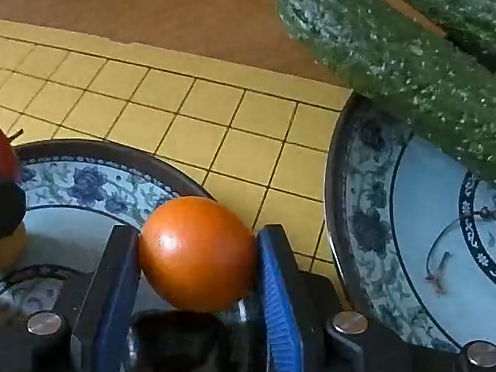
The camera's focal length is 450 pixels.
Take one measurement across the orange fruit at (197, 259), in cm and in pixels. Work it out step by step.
Real size: about 3.0 cm
Edges: (197, 196), (197, 310)
Size in the image = 310 - 196 = 114 px
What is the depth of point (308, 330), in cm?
7.6
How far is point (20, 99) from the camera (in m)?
0.206
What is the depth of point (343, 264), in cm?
12.4
